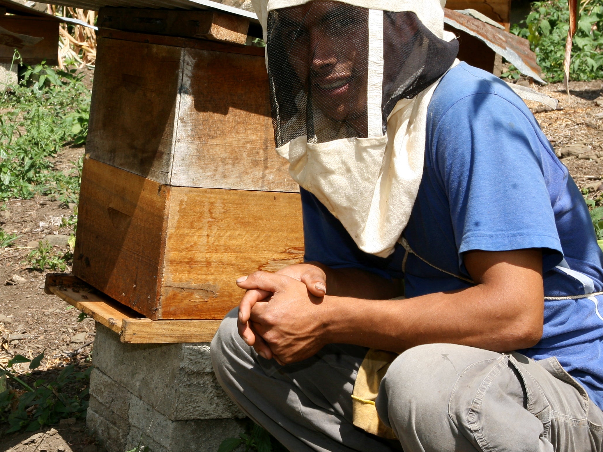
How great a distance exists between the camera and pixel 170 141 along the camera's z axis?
100 inches

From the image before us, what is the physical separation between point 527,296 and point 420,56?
52cm

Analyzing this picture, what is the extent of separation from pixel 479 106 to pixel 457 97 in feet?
0.16

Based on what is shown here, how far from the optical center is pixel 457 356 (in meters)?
1.89

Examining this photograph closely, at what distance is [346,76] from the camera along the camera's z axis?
1958mm

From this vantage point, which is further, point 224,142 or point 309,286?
point 224,142

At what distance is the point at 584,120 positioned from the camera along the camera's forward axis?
543cm

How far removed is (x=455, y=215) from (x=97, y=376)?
1525mm

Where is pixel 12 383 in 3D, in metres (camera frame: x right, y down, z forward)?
(-1.04, 0.57, 3.35)

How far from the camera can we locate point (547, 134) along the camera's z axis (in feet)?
17.8

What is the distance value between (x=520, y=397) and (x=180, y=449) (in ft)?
3.81

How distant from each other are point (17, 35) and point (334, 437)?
327cm

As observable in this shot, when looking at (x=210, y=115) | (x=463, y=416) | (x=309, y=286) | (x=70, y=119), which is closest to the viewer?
(x=463, y=416)

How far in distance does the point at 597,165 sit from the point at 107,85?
8.71ft

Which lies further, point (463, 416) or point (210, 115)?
point (210, 115)

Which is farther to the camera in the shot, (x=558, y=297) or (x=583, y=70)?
(x=583, y=70)

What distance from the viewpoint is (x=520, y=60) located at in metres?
2.69

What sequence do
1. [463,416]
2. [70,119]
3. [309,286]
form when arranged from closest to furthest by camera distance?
1. [463,416]
2. [309,286]
3. [70,119]

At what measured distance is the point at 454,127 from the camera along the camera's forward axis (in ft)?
6.36

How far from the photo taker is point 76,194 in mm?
5640

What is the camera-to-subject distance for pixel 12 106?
7489 mm

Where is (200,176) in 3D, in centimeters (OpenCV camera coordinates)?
(-28, -14, 258)

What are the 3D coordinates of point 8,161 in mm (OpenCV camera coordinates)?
(-1888, -414, 5971)
